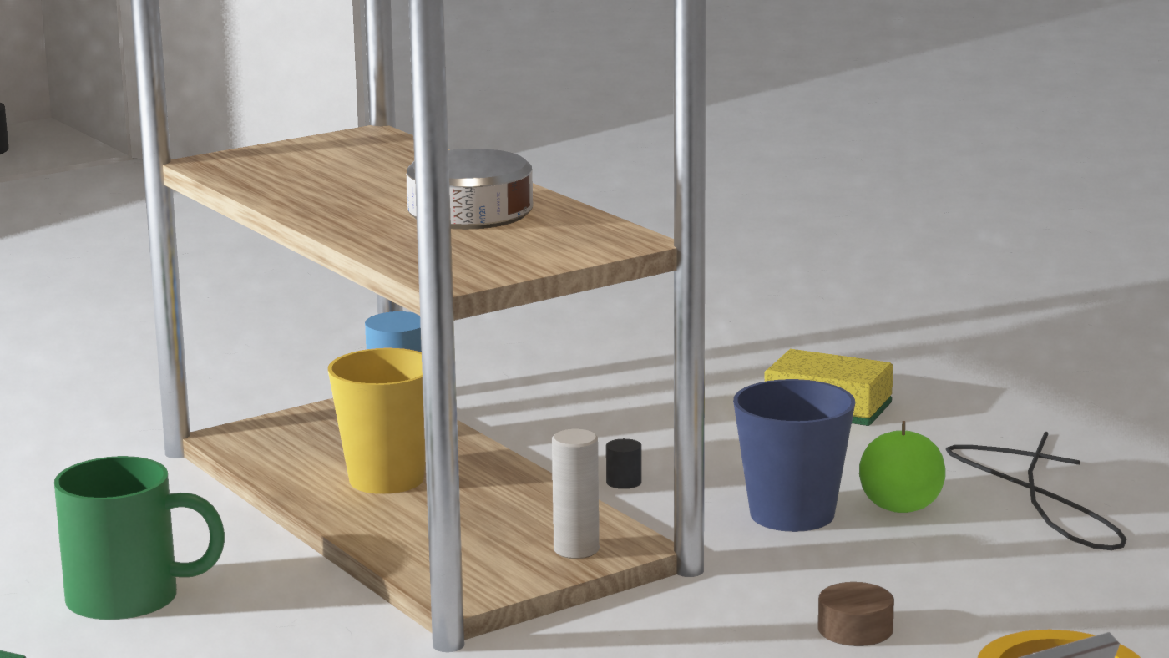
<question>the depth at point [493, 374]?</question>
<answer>6.6 ft</answer>
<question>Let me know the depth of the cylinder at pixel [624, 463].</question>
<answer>5.8 ft</answer>
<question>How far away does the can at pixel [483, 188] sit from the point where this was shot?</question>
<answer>5.2 ft</answer>
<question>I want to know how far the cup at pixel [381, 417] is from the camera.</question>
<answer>5.6 ft</answer>
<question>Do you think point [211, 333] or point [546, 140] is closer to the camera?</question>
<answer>point [211, 333]</answer>
